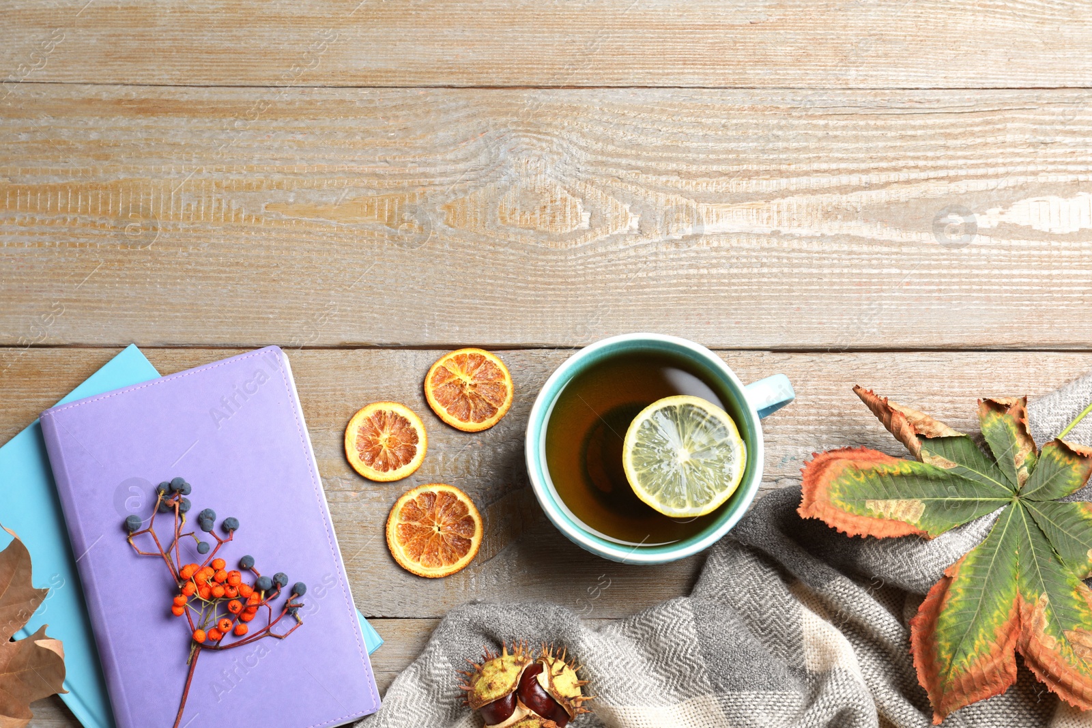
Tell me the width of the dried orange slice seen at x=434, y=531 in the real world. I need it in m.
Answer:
0.048
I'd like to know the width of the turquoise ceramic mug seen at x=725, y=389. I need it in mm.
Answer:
105
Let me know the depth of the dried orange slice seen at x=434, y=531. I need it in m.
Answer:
0.488
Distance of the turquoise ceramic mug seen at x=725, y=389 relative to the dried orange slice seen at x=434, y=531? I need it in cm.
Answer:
16.6
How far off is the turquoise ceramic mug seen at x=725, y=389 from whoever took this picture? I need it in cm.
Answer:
44.1
